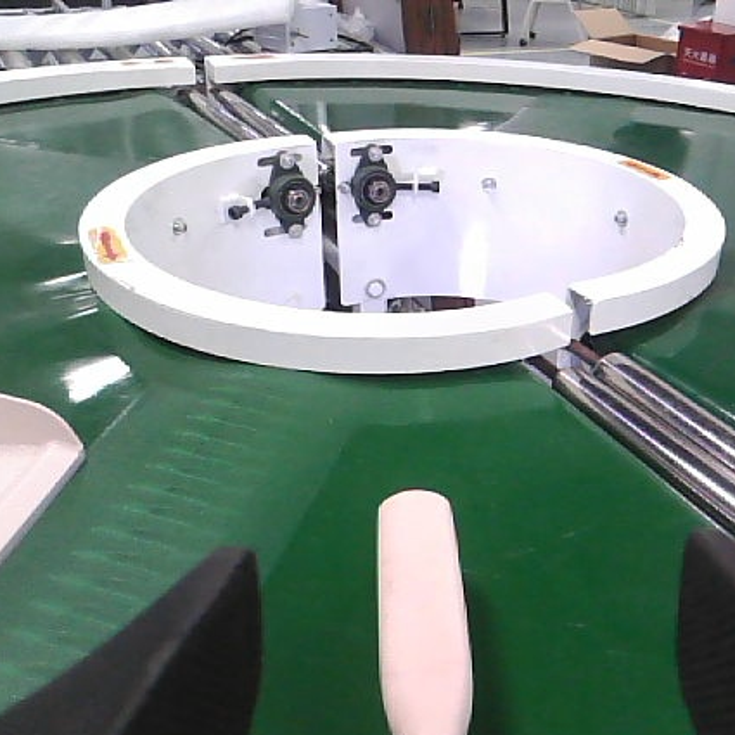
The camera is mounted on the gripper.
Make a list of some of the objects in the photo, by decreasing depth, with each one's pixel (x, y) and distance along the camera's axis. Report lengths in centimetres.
1. metal rod: [203, 47]; 182.7 cm
2. metal rod: [210, 109]; 133.9 cm
3. black valve knob: [289, 194]; 104.5 cm

